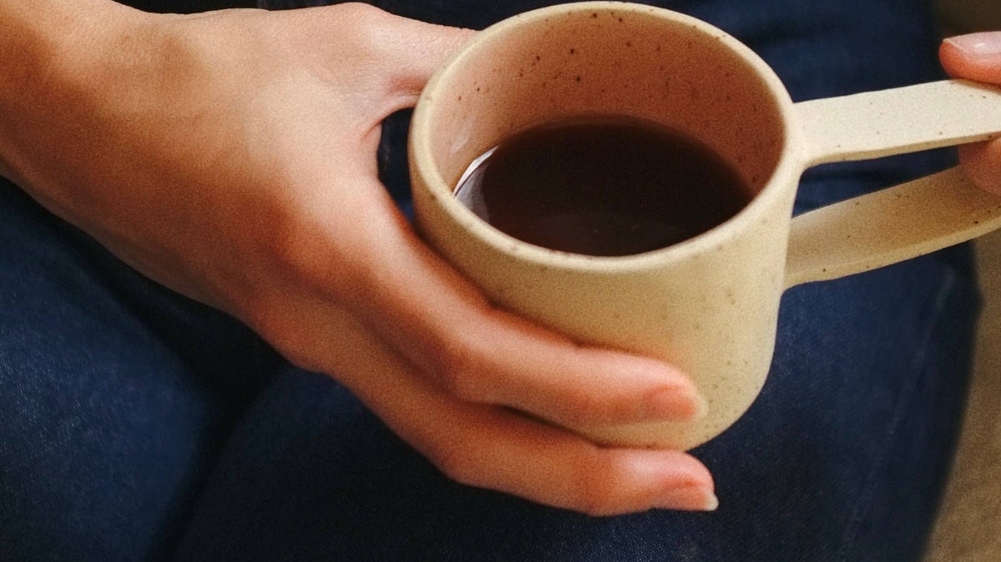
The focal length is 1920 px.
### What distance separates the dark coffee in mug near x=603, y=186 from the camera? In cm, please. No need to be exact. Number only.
46

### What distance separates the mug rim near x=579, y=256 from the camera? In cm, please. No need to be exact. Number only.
39

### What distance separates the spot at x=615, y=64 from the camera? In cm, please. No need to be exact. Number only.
44

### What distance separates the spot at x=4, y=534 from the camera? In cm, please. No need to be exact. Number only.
49

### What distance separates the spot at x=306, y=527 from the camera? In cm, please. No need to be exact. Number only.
48

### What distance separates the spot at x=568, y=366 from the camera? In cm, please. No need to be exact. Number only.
39

